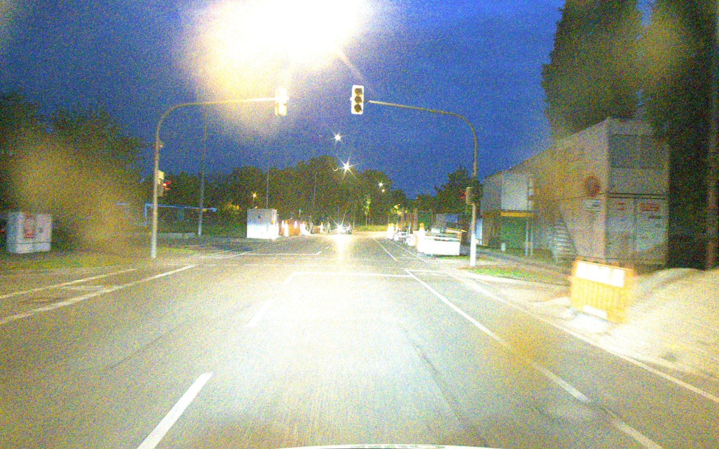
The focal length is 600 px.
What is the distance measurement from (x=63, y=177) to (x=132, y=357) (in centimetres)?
2082

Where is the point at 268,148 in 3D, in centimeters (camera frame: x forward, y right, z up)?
(7713, -1238, 877)

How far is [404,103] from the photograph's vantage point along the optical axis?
23.9 meters

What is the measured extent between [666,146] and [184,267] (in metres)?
18.4

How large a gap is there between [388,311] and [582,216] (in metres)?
17.9

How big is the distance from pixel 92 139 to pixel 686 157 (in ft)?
87.1

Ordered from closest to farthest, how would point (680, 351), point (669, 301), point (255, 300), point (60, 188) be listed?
point (680, 351) < point (669, 301) < point (255, 300) < point (60, 188)

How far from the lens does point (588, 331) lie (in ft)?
30.0

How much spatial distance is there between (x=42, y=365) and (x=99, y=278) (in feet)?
31.3

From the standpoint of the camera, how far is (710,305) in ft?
25.3

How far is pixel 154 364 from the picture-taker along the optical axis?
6.30 metres

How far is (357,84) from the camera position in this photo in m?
23.5

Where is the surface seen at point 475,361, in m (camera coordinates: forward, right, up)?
(6.68, 1.22, -1.48)

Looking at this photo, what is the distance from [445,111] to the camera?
24.1m

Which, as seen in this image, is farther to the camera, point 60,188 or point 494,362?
point 60,188

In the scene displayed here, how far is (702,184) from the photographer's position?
73.3 ft

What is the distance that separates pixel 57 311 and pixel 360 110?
15.6m

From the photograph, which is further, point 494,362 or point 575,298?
point 575,298

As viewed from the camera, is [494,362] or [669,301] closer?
[494,362]

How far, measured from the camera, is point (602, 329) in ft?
30.1

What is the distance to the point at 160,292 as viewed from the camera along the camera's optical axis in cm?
1240

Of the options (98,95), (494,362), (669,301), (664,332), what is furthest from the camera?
(98,95)

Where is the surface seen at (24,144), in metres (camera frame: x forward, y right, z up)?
(23.78, -13.39, 2.86)
